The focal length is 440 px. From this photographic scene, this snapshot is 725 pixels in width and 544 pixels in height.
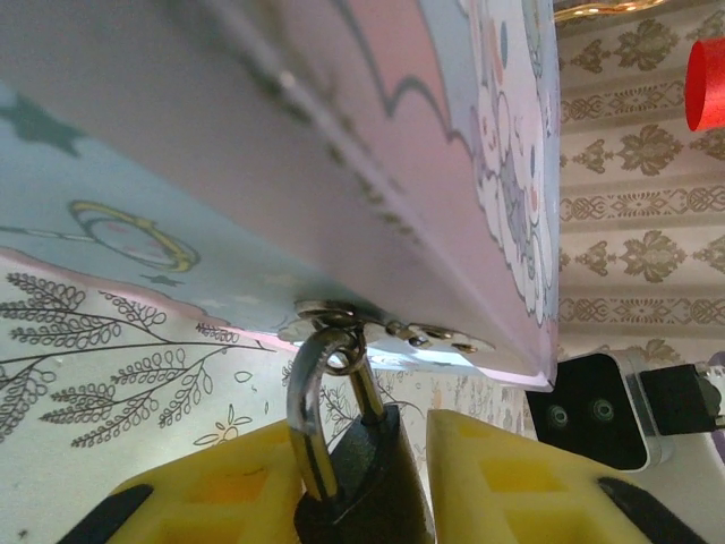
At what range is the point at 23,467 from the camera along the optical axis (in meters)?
0.07

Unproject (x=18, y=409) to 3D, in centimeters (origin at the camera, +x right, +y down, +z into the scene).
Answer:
(-5.8, 2.3, 7.3)

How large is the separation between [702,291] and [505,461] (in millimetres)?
613

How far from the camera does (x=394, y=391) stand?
210 mm

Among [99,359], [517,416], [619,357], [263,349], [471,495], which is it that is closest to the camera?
[471,495]

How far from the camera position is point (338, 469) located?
0.238 ft

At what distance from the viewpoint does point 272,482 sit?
0.214 feet

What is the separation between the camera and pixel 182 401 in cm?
10.2

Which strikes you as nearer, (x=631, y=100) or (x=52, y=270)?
(x=52, y=270)

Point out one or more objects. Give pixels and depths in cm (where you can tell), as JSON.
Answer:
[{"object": "padlock", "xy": [374, 470], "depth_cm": 7.0}, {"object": "pale blue cartoon tin", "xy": [340, 136]}]

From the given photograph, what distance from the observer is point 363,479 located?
0.222 feet

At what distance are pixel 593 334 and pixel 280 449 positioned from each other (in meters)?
0.61

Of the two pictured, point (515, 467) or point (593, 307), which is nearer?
point (515, 467)

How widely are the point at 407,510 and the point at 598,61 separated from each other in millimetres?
704

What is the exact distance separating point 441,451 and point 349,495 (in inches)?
0.77

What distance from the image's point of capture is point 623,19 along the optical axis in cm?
59.4

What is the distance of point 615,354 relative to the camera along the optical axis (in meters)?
0.16

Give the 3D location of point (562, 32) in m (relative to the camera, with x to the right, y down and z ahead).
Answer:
(0.283, -0.347, 0.630)
